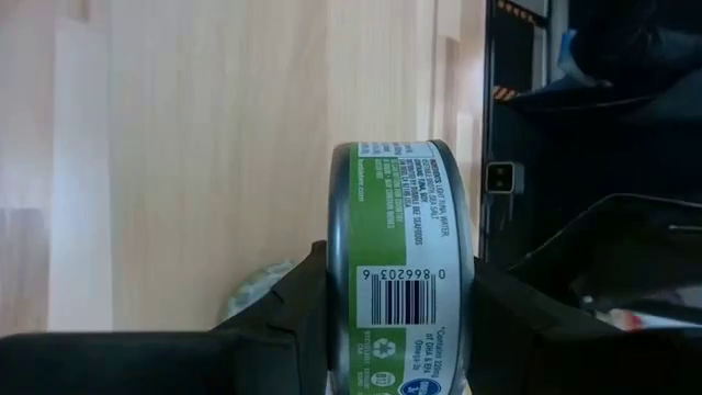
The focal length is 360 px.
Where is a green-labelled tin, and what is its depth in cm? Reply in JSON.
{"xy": [400, 269], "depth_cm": 8.2}
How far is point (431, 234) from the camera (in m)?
0.085
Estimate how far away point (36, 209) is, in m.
0.264
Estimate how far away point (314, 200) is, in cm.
23.2
